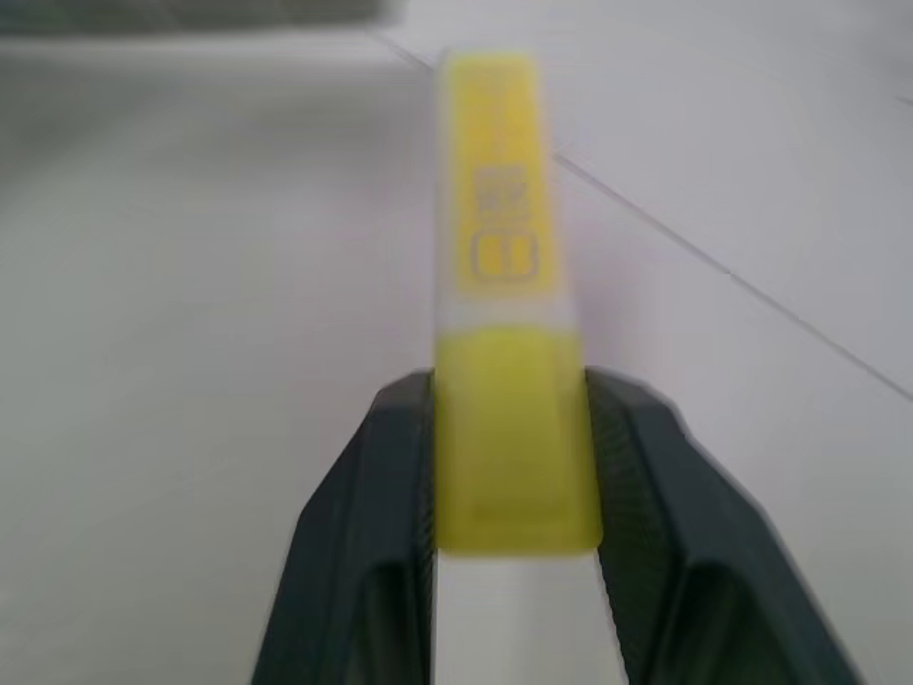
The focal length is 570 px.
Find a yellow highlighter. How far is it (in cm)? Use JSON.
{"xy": [515, 471], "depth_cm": 8.1}
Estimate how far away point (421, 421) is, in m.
0.075
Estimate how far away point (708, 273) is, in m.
0.230
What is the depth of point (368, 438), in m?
0.071
